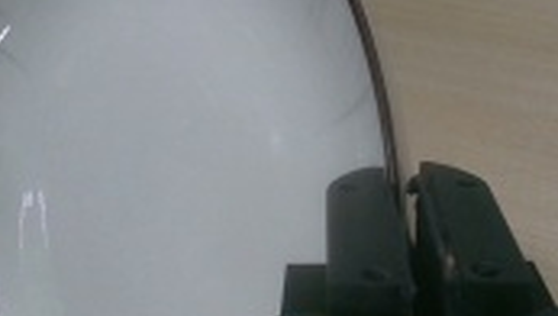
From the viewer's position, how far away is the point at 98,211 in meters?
0.198

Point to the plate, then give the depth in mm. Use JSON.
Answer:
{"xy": [140, 137], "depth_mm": 193}

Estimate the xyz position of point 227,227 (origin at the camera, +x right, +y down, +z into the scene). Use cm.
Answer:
(-1.2, 1.7, 17.4)

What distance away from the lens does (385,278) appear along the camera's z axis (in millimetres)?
77

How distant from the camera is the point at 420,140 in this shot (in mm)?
207

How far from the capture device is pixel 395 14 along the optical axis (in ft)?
0.772

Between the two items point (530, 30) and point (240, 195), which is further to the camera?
point (530, 30)

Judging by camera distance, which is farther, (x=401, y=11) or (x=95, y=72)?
(x=401, y=11)

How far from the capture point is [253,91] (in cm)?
17.2

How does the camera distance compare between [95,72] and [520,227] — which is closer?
[520,227]

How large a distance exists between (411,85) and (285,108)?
67 millimetres

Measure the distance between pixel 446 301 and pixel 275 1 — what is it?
0.344ft

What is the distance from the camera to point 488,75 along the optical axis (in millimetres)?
204

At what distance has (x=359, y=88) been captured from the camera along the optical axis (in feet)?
0.467

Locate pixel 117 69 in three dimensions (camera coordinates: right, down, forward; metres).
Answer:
(-0.043, -0.024, 0.197)

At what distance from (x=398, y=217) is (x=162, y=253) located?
105mm

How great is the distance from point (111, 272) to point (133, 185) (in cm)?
2.5

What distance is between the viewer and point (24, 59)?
20.9 cm
